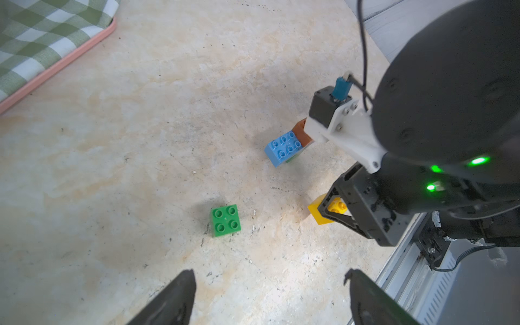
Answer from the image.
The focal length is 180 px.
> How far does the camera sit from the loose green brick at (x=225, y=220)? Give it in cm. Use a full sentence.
Seen from the camera, the loose green brick at (x=225, y=220) lies at a depth of 21.9 cm.
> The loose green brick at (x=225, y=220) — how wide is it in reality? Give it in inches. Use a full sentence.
The width of the loose green brick at (x=225, y=220) is 1.4 in.
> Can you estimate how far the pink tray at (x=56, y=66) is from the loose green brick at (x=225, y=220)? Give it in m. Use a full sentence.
The estimated distance from the pink tray at (x=56, y=66) to the loose green brick at (x=225, y=220) is 0.281 m.
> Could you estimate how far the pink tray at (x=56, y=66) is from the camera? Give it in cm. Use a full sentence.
In camera coordinates, the pink tray at (x=56, y=66) has a depth of 22.9 cm.
